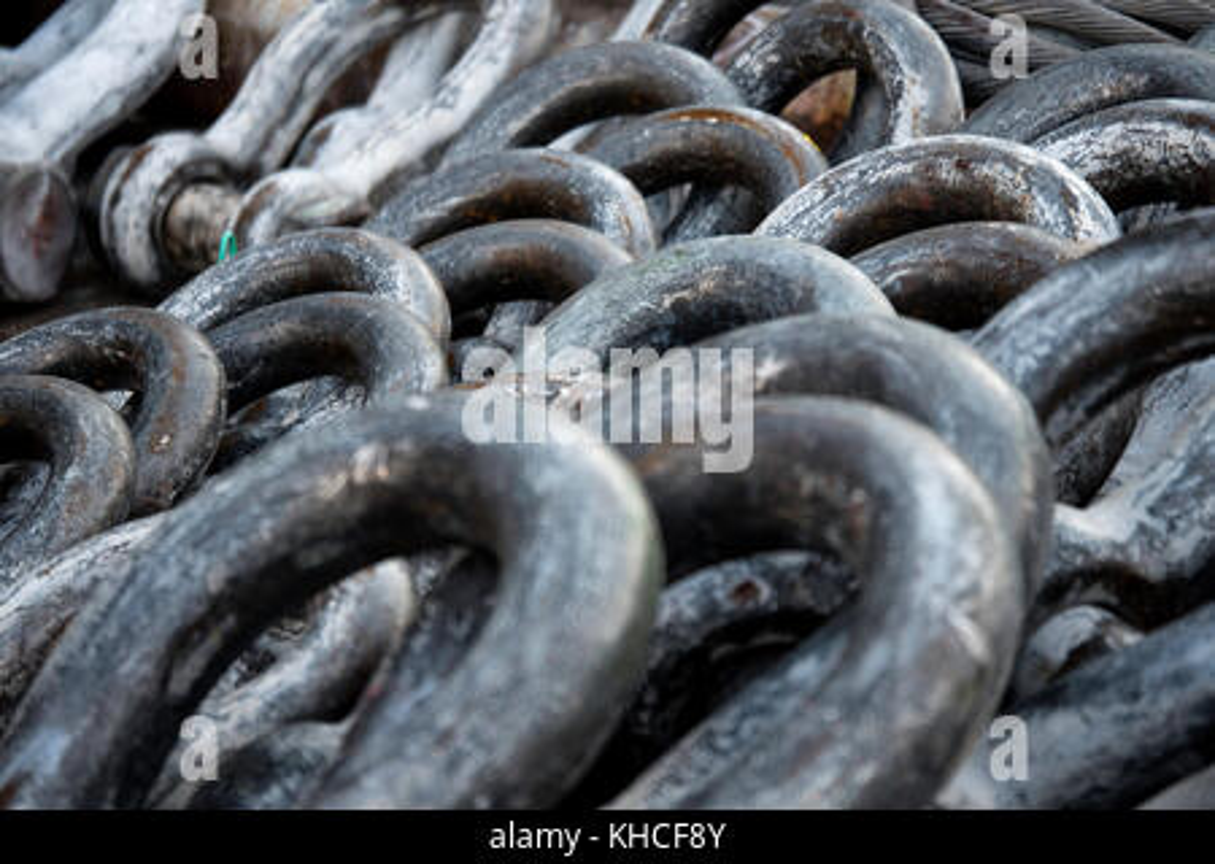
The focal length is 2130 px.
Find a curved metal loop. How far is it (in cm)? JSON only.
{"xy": [851, 657], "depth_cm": 101.3}
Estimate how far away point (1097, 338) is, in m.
1.292
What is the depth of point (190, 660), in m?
1.150
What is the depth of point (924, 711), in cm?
98.8
